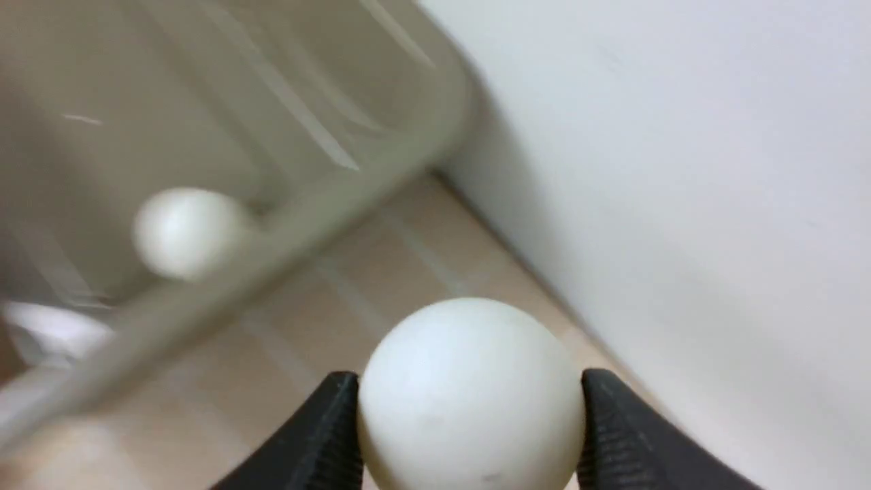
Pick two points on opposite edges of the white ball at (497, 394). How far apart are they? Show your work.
Real size ≈ 3.7 cm
Endpoints: (359, 394), (582, 394)
Size in pixels = 582 − 359 = 223 px
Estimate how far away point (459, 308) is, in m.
0.108
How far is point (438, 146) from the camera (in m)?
0.194
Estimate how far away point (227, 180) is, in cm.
28.1
